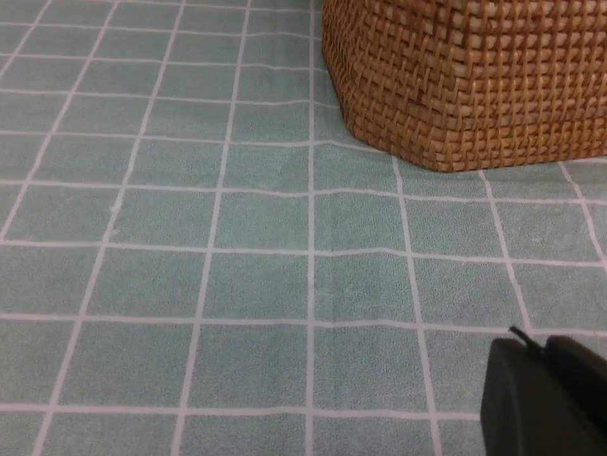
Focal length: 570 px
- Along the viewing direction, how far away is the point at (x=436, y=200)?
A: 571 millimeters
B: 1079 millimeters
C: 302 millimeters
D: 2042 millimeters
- C
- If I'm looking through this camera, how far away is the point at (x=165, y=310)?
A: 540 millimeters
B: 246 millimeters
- B
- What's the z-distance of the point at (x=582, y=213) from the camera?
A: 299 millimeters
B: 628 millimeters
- A
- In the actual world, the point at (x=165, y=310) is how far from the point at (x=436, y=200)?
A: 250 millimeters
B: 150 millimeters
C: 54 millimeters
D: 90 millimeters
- B
